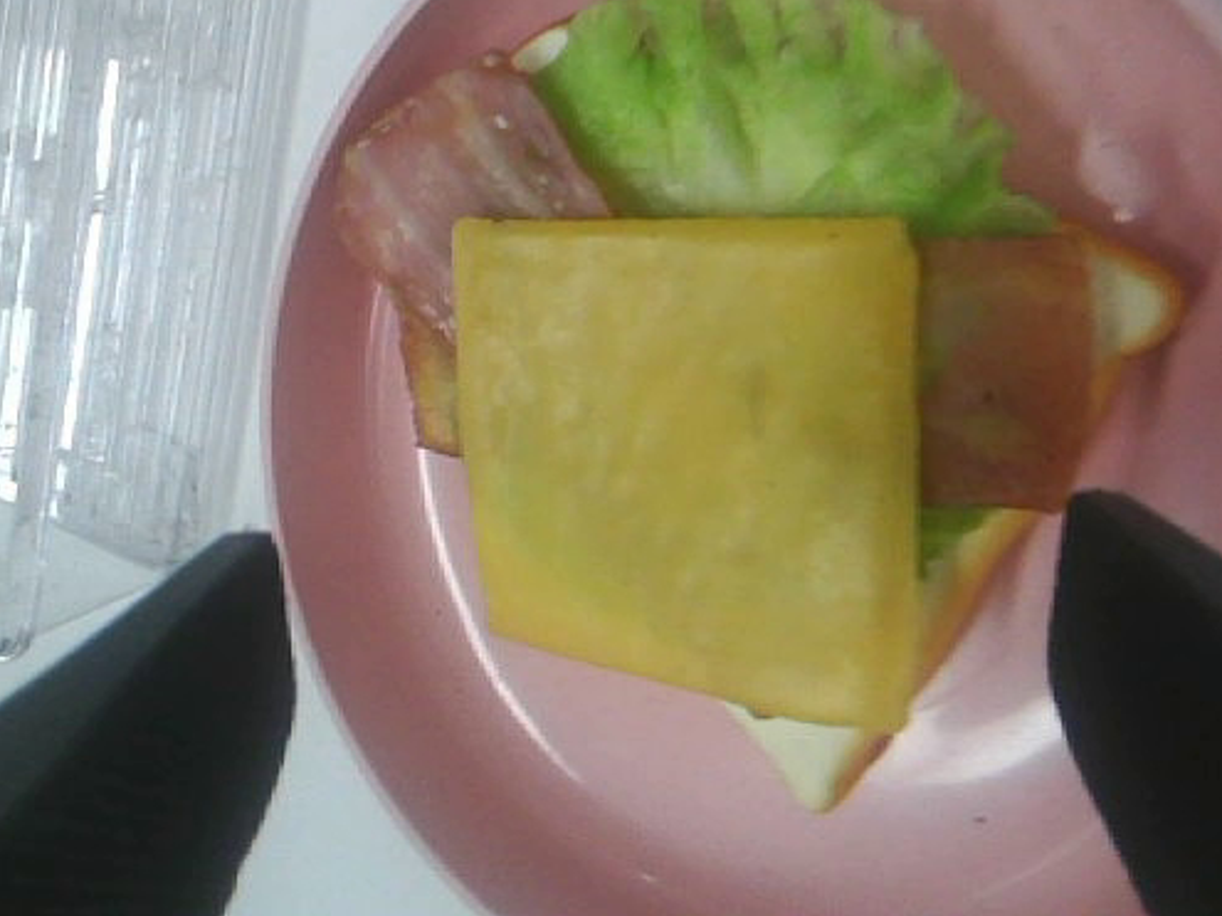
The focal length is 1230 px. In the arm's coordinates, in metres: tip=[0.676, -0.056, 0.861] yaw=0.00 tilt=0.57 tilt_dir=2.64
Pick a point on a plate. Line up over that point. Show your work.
Plate: at (573, 788)
Going straight down, the gripper lands at: (895, 433)
Error right in the image ≈ -0.073 m
Error up in the image ≈ -0.087 m
Image right, in the arm's axes = (cos(yaw), sin(yaw)) = (cos(0.00), sin(0.00)) = (1.000, 0.000)
Image up, in the arm's axes = (-sin(yaw), cos(yaw)) = (0.000, 1.000)
Move = error right × image right + error up × image up = -0.073 × (1.000, 0.000) + (-0.087) × (0.000, 1.000) = (-0.073, -0.087) m
New position = tip + move = (0.676, -0.056) + (-0.073, -0.087) = (0.603, -0.143) m
Length of the move = √((-0.073)² + (-0.087)²) = 0.114 m
Lined up already (within 0.02 m)? 0.114 ≥ 0.02, so no
